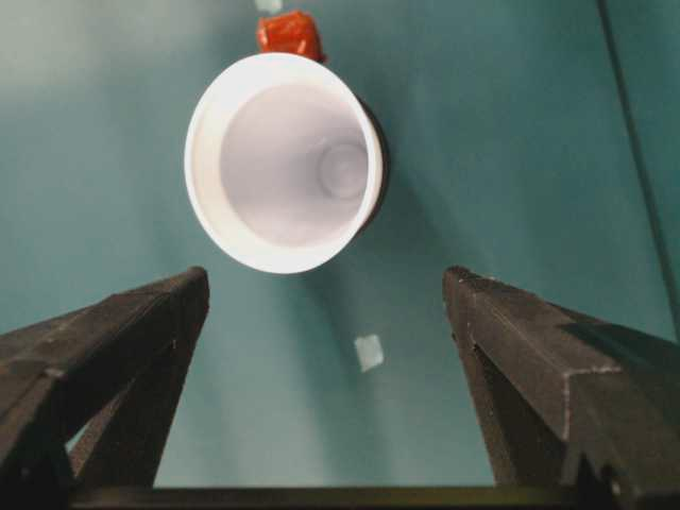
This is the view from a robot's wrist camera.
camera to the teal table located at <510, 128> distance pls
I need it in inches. Along the camera's viewing axis, the teal table located at <510, 128> is 13.0 in out.
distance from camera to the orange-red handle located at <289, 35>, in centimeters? Looking through the camera, the orange-red handle located at <289, 35> is about 26.2 cm away.
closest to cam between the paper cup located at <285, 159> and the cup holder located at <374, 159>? Weighing the paper cup located at <285, 159> against the cup holder located at <374, 159> for camera distance, the nearer is the cup holder.
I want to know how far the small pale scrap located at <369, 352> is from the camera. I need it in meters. In camera coordinates, the small pale scrap located at <369, 352> has a depth of 0.343 m.
